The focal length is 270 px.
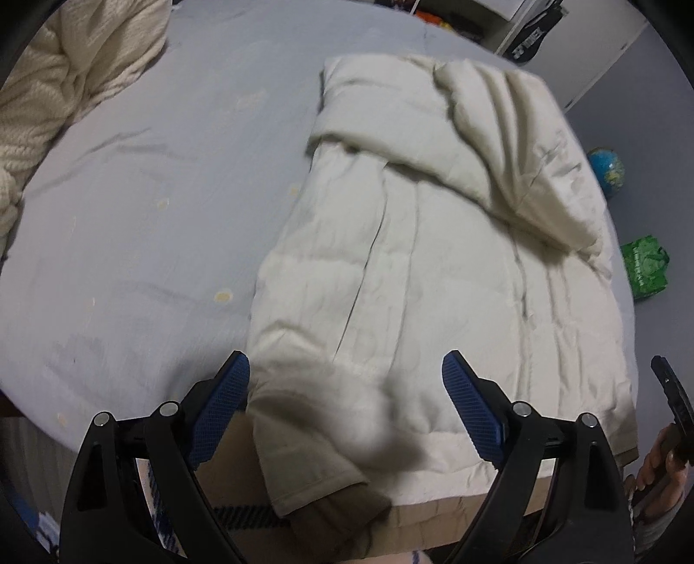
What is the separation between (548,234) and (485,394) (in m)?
0.27

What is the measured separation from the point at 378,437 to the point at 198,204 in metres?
0.24

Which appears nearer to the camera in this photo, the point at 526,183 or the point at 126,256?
the point at 126,256

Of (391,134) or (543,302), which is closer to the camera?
(391,134)

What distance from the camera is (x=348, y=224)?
192 millimetres

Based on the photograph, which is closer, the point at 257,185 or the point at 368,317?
the point at 368,317

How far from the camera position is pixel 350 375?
0.17 m

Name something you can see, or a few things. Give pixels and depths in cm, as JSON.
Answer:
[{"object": "bed", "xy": [152, 195], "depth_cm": 20.3}]

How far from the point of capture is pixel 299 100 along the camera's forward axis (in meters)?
0.29

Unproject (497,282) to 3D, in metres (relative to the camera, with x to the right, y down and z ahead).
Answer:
(0.146, -0.002, 0.229)

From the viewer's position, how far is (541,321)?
0.23m

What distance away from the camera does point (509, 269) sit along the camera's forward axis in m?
0.25

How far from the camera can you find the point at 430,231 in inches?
8.75

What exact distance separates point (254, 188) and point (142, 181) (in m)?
0.13

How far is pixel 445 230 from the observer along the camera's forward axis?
0.23 metres

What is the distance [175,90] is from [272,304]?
0.39 m

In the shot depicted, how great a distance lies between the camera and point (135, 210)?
0.639 ft

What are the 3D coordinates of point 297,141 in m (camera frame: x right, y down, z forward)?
(-0.053, -0.158, 0.259)
